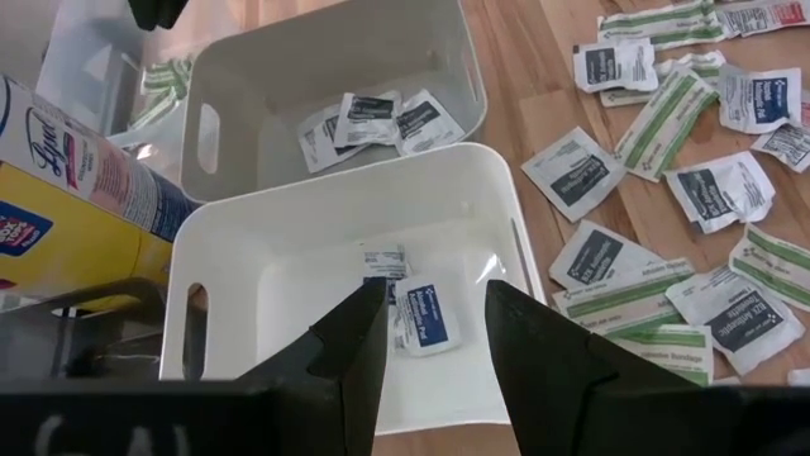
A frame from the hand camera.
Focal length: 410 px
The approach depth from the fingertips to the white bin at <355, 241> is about 17.9 cm.
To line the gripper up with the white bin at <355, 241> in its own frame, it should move 4.9 cm to the left and 5.2 cm down.
